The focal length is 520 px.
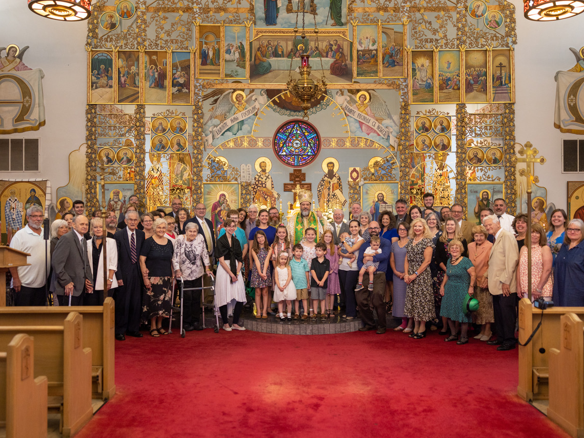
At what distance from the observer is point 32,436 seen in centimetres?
346

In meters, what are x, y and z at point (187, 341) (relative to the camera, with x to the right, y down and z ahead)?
(-1.46, 1.71, 7.18)

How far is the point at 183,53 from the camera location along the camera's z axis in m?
12.3

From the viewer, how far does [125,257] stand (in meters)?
7.48

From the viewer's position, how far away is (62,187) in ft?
40.1

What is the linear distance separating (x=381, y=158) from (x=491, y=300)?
19.4 feet

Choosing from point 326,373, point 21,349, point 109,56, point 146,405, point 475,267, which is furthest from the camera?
point 109,56

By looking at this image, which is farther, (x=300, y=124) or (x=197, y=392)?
(x=300, y=124)

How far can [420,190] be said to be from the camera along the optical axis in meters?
12.2

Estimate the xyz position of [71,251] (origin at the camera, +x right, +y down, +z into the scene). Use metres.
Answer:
(-2.89, 0.43, 6.73)

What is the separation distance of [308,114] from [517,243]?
7101 mm

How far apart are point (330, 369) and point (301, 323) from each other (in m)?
1.93

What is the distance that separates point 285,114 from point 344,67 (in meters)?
1.79

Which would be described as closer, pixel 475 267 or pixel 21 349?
pixel 21 349

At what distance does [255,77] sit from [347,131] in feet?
8.44

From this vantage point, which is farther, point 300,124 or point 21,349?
point 300,124

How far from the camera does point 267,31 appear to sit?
1235 centimetres

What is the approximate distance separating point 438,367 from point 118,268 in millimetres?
4519

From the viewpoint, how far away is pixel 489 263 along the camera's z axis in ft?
22.8

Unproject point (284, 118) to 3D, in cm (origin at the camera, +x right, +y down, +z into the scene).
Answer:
(-18, -246, 1265)

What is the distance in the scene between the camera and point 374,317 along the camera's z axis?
8029 mm

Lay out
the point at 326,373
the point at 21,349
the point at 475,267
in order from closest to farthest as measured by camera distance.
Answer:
the point at 21,349 < the point at 326,373 < the point at 475,267

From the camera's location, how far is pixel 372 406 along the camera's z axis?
15.3 ft
